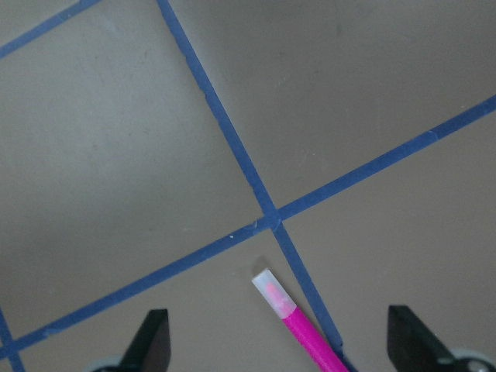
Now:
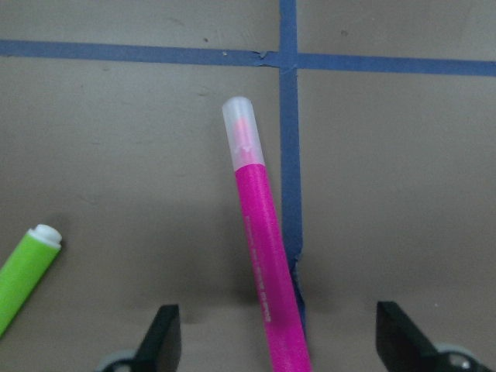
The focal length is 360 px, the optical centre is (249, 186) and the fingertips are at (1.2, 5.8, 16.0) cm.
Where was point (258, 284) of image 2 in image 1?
out of view
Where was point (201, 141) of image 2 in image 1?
[251, 306]
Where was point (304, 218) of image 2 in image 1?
[336, 322]
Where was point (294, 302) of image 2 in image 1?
out of view
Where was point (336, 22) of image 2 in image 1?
[290, 172]
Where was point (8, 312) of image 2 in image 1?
out of view
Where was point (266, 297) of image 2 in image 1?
out of view
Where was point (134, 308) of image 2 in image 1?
out of view
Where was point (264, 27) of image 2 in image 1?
[245, 202]
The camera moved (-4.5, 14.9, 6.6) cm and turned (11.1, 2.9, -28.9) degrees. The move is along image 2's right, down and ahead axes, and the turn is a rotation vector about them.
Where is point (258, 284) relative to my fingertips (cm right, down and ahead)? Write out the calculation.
Same point in image 1: out of view, so can't triangulate
Depth by eye ≈ 16.0 cm
Right of the camera = (x − centre x) × depth ÷ focal length = (258 − 249) × 16.0 ÷ 360 = 0.4 cm
Down from the camera = (y − centre y) × depth ÷ focal length = (284 − 186) × 16.0 ÷ 360 = 4.4 cm
Offset = (right, down, depth) − fingertips = (0.4, 4.4, 16.0) − (1.2, 5.8, 16.0) = (-0.8, -1.4, 0.0) cm
Is that point where the fingertips would close? maybe
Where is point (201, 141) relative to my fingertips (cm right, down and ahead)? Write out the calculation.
Same point in image 1: (251, 306)
Lens distortion: small
With the camera's turn undone = (251, 306) rotated by (-11.1, -2.9, 28.9) degrees = (151, 367)
Disparity in y = 367 − 141 = 226 px
Pixels from centre = 367 − 186 = 181 px
Depth = (focal length × move down − pixels from centre × move ahead) ÷ disparity = (360 × 14.9 − 181 × 6.6) ÷ 226 = (5364 − 1194.6) ÷ 226 = 4169.4 ÷ 226 = 18.4 cm
Right of the camera = (x − centre x) × depth ÷ focal length = (201 − 249) × 18.4 ÷ 360 = -2.5 cm
Down from the camera = (y − centre y) × depth ÷ focal length = (141 − 186) × 18.4 ÷ 360 = -2.3 cm
Offset = (right, down, depth) − fingertips = (-2.5, -2.3, 18.4) − (1.2, 5.8, 16.0) = (-3.7, -8.1, 2.4) cm
Is that point where the fingertips would close? no
